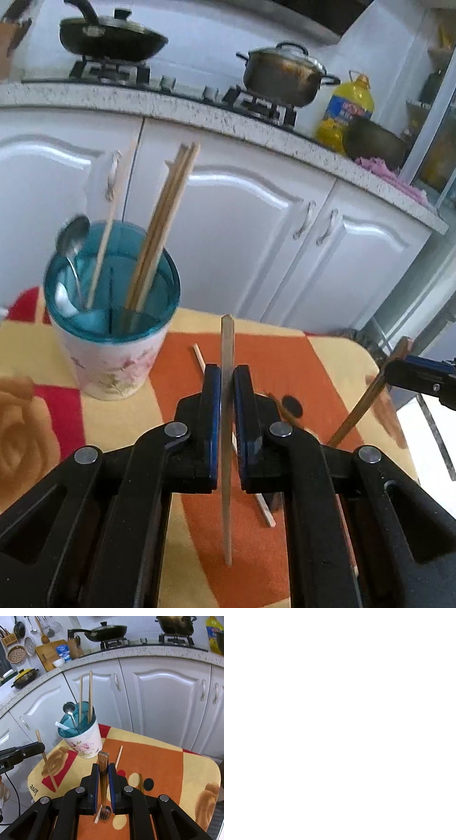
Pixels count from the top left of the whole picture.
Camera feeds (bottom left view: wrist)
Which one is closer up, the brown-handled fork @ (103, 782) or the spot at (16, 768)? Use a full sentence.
From the camera's viewpoint, the closer of the brown-handled fork @ (103, 782) and the spot at (16, 768) is the brown-handled fork @ (103, 782).
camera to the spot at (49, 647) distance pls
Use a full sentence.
Measured from the camera, the spot at (49, 647) is 29.5 inches away.
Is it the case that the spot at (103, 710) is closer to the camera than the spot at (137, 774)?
no
